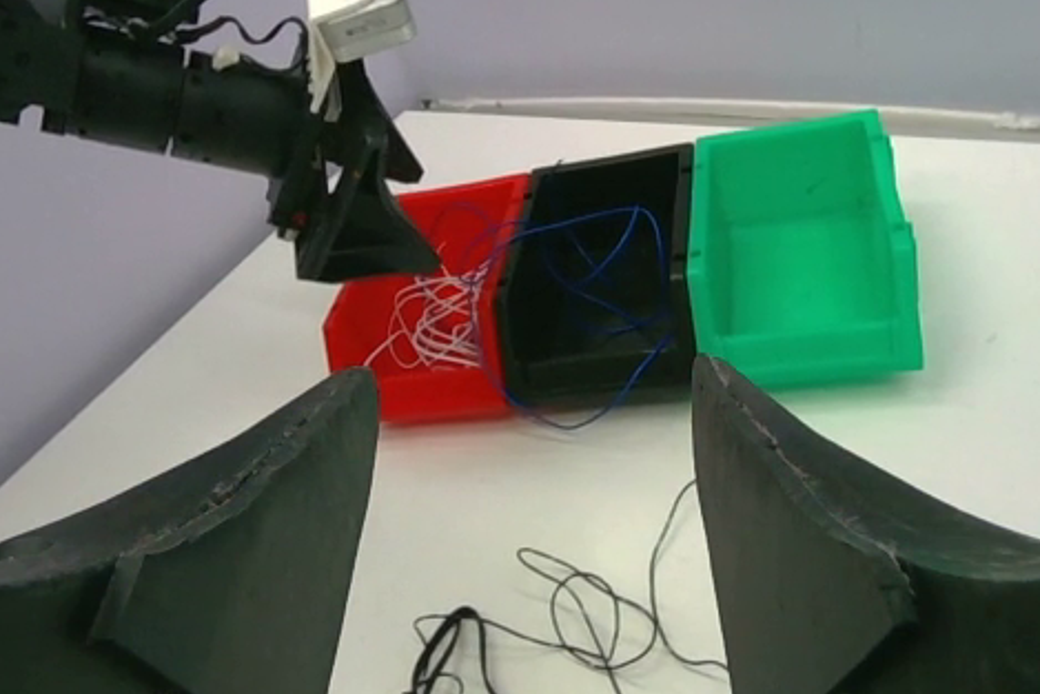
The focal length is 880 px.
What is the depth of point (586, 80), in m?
0.88
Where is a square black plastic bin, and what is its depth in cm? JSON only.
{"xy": [590, 296], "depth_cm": 61.8}
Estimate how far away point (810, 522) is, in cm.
8.0
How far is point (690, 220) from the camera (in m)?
0.51
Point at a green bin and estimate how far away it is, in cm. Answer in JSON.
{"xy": [803, 269], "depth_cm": 58.0}
